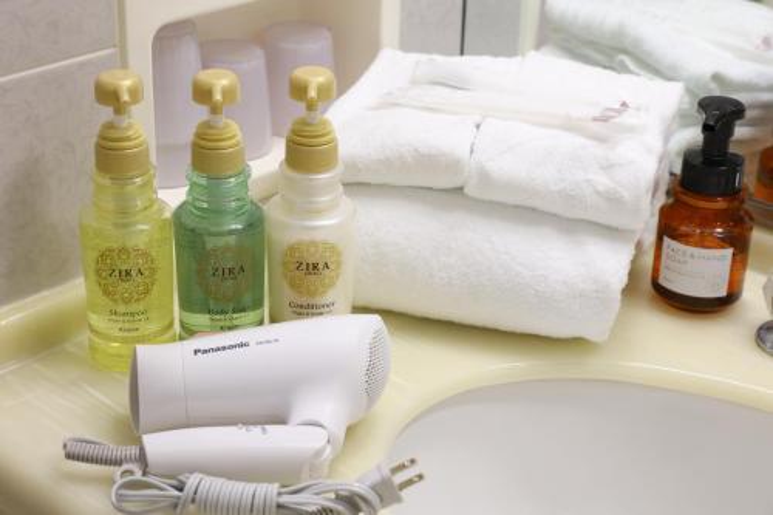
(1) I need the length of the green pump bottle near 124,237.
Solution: 0.22 meters
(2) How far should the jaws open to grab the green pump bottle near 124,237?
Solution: 0.07 meters
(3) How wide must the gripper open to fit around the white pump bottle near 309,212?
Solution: 0.07 meters
